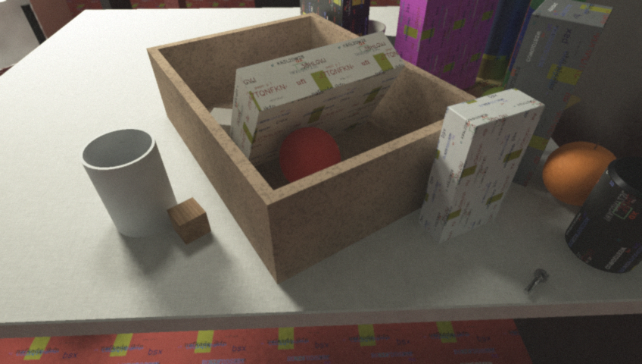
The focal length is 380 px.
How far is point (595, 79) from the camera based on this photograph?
0.903 m

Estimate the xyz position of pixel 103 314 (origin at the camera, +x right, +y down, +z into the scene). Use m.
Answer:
(-0.218, 0.132, 0.381)

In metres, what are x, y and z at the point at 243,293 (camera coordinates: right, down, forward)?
(-0.081, 0.116, 0.399)

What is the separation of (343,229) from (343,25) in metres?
0.394

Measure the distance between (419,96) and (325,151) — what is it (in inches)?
6.61

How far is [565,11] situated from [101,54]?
2.876ft

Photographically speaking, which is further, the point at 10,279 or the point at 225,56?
the point at 225,56

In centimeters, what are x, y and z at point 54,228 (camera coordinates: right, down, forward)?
(-32.7, 5.7, 46.6)

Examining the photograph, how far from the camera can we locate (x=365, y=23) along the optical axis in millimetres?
667

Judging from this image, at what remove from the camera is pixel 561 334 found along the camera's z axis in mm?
1052

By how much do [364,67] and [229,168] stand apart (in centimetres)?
21.6

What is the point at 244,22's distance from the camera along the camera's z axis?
100.2 centimetres

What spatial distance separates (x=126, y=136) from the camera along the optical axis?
17.57 inches

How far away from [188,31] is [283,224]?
0.786 meters

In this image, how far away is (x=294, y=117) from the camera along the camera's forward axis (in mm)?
473

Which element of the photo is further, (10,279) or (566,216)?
(566,216)

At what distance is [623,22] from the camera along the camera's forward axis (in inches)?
32.26

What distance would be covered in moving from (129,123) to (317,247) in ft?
1.401

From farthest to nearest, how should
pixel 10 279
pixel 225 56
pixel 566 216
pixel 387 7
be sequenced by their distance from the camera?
pixel 387 7
pixel 225 56
pixel 566 216
pixel 10 279

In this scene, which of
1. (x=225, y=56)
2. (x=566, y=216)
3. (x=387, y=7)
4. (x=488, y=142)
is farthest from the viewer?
(x=387, y=7)

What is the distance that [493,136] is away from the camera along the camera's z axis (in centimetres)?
36.1

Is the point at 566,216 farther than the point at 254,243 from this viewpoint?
Yes

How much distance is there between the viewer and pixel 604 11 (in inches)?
16.24
